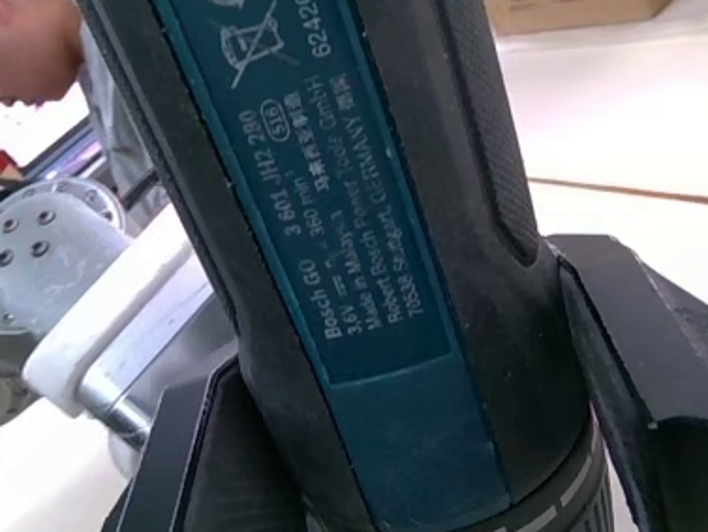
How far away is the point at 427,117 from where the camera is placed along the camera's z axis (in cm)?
6.1

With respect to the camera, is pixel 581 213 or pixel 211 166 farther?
pixel 581 213

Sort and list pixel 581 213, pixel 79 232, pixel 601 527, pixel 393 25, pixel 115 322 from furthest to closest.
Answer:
pixel 581 213, pixel 79 232, pixel 115 322, pixel 601 527, pixel 393 25

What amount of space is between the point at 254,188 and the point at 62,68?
0.958m

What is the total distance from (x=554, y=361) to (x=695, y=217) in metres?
0.248

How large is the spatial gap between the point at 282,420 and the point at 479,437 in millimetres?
20

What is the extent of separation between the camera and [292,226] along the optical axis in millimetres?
63

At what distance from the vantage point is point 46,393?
0.130 metres

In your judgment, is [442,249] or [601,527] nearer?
[442,249]

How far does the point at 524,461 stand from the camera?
0.076 m

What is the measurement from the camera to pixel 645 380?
0.059 metres

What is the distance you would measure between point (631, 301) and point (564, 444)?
0.063 feet

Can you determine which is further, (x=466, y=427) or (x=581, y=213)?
(x=581, y=213)

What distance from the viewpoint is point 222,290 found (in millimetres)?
70

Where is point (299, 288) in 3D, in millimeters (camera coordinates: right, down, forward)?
(-5, 2, 66)

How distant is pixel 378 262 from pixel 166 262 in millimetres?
78

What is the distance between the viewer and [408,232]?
0.209ft

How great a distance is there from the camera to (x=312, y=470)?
0.078 metres

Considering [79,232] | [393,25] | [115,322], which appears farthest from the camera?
[79,232]

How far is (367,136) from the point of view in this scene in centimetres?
6.1

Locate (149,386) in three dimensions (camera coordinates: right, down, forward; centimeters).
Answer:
(-3.4, 2.0, 12.3)

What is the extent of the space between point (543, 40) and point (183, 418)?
46.2cm

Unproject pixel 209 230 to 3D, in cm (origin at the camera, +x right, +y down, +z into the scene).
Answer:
(-1.3, -0.3, 6.6)
